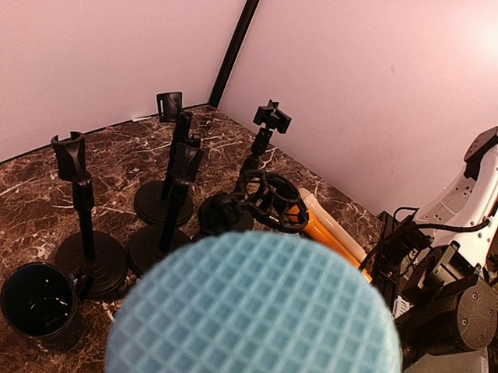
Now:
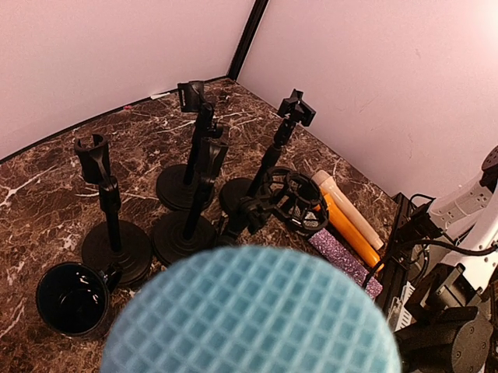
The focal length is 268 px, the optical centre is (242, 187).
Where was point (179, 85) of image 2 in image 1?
[158, 96]
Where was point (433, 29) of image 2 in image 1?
[406, 45]
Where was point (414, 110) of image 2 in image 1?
[392, 126]
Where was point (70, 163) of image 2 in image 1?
[49, 176]
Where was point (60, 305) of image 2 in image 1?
[28, 310]
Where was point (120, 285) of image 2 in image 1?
[92, 295]
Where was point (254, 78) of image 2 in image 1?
[234, 104]
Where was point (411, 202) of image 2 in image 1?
[395, 219]
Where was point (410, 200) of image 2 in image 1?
[394, 216]
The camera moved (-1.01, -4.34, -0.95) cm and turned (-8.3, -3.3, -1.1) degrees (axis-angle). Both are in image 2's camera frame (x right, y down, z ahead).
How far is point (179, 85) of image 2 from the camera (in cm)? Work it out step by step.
In image 1: (158, 96)
Lens distortion: too large to triangulate
Estimated depth ~ 36.6 cm
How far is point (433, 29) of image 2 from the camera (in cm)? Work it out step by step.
In image 1: (406, 45)
Lens distortion: too large to triangulate
Estimated depth ~ 49.7 cm
